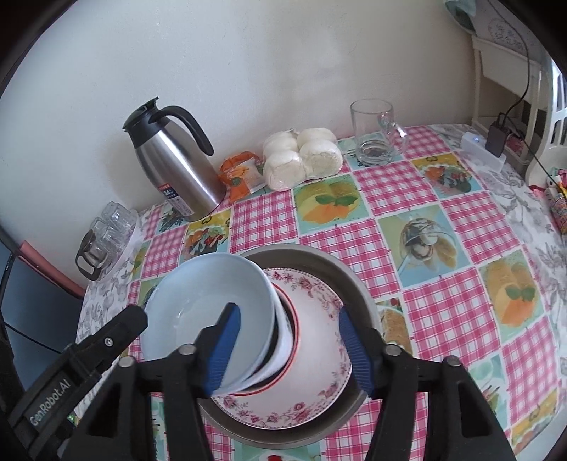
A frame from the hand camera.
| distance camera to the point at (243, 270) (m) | 0.167 |
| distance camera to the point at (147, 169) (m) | 0.343 |
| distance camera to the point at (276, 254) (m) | 0.268 |
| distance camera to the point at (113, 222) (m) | 0.485 |
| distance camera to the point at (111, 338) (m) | 0.083 |
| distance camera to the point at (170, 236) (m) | 0.461 |
